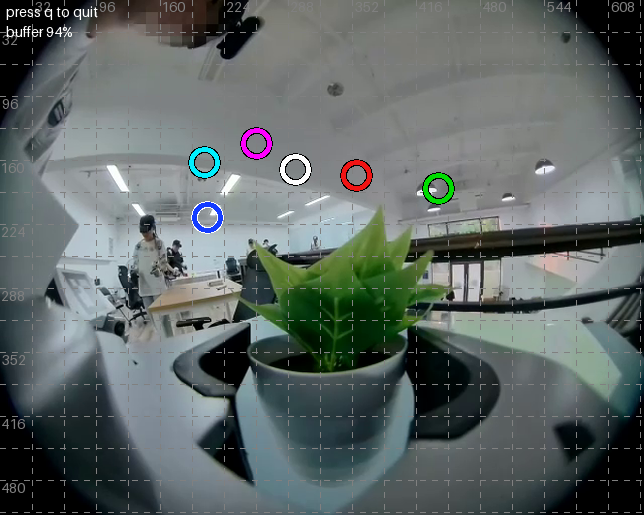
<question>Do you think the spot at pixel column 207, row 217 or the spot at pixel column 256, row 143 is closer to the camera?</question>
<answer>the spot at pixel column 256, row 143</answer>
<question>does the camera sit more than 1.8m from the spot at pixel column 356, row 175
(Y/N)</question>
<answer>Y</answer>
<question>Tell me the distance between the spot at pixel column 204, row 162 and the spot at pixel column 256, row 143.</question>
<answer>around 0.77m</answer>
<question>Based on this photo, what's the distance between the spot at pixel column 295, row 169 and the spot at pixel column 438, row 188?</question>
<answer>around 5.32m</answer>
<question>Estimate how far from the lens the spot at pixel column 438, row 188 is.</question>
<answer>around 4.64m</answer>
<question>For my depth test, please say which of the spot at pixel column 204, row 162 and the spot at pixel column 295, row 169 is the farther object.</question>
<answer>the spot at pixel column 295, row 169</answer>
